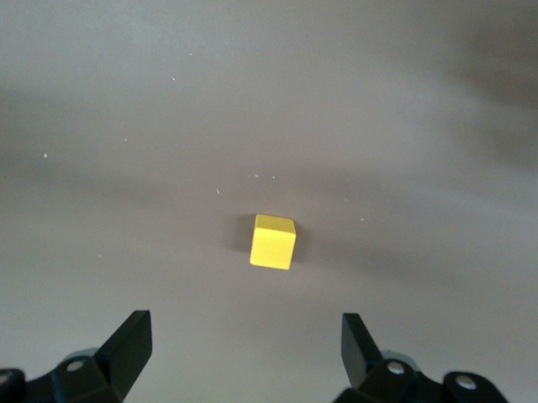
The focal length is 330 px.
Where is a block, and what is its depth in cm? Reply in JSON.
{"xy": [273, 241], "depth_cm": 39.3}
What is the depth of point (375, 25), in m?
0.360
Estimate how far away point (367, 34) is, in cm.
36.3
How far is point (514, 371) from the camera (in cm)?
52.3
